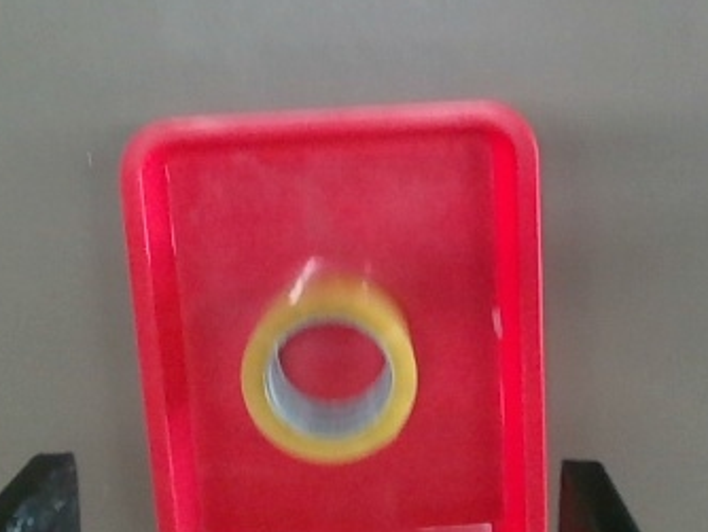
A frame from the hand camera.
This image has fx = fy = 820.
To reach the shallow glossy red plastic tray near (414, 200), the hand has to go right.
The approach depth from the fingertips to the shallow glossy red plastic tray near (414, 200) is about 39 cm.
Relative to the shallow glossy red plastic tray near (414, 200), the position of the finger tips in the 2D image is lower.
